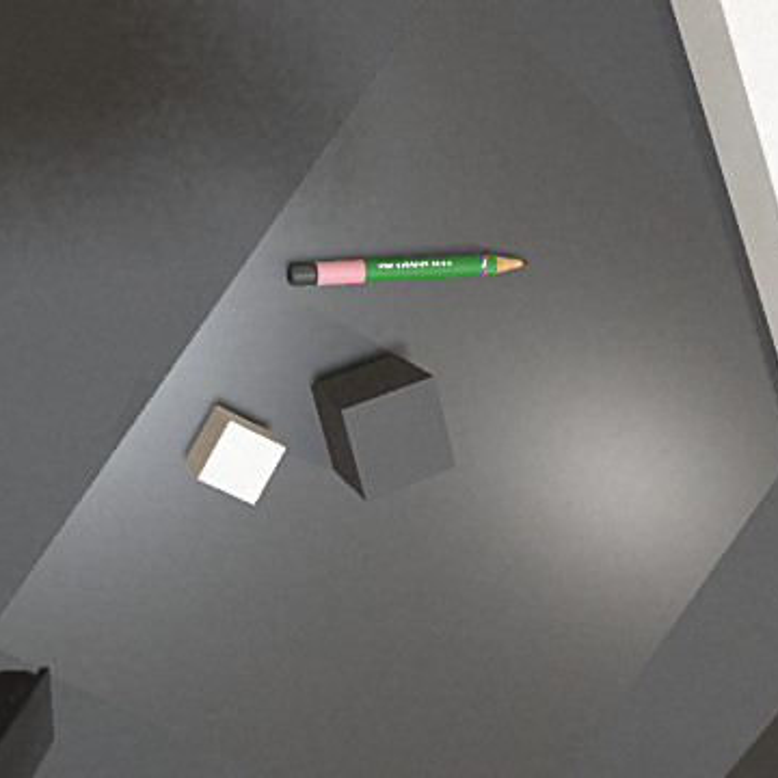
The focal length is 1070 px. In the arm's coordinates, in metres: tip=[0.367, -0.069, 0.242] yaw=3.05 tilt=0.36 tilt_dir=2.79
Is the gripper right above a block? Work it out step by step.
Block: pixel (234, 454)
Going straight down, the gripper lands at: (145, 341)
Error right in the picture ~ 0.025 m
Error up in the picture ~ -0.037 m
Picture right, in the arm's axes = (cos(yaw), sin(yaw)) = (cos(3.05), sin(3.05)) = (-0.996, 0.091)
Picture up, in the arm's axes = (-sin(yaw), cos(yaw)) = (-0.091, -0.996)
Move = error right * picture right + error up * picture up = 0.025 * (-0.996, 0.091) + (-0.037) * (-0.091, -0.996) = (-0.022, 0.039) m
New position = tip + move = (0.367, -0.069) + (-0.022, 0.039) = (0.345, -0.030) m
Length of the move = sqrt((-0.022)**2 + 0.039**2) = 0.045 m
Lined up (within 0.02 m)? 0.045 >= 0.02, so no
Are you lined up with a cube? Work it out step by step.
Cube: pixel (383, 426)
Going straight down, the gripper lands at: (145, 341)
Error right in the picture ~ 0.076 m
Error up in the picture ~ -0.029 m
Picture right, in the arm's axes = (cos(yaw), sin(yaw)) = (cos(3.05), sin(3.05)) = (-0.996, 0.091)
Picture up, in the arm's axes = (-sin(yaw), cos(yaw)) = (-0.091, -0.996)
Move = error right * picture right + error up * picture up = 0.076 * (-0.996, 0.091) + (-0.029) * (-0.091, -0.996) = (-0.073, 0.036) m
New position = tip + move = (0.367, -0.069) + (-0.073, 0.036) = (0.294, -0.033) m
Length of the move = sqrt((-0.073)**2 + 0.036**2) = 0.081 m
Lined up (within 0.02 m)? 0.081 >= 0.02, so no
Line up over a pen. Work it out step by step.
Pen: pixel (398, 269)
Going straight down, the gripper lands at: (145, 341)
Error right in the picture ~ 0.092 m
Error up in the picture ~ 0.022 m
Picture right, in the arm's axes = (cos(yaw), sin(yaw)) = (cos(3.05), sin(3.05)) = (-0.996, 0.091)
Picture up, in the arm's axes = (-sin(yaw), cos(yaw)) = (-0.091, -0.996)
Move = error right * picture right + error up * picture up = 0.092 * (-0.996, 0.091) + 0.022 * (-0.091, -0.996) = (-0.094, -0.014) m
New position = tip + move = (0.367, -0.069) + (-0.094, -0.014) = (0.273, -0.083) m
Length of the move = sqrt((-0.094)**2 + (-0.014)**2) = 0.095 m
Lined up before moving (within 0.02 m)? 0.095 >= 0.02, so no
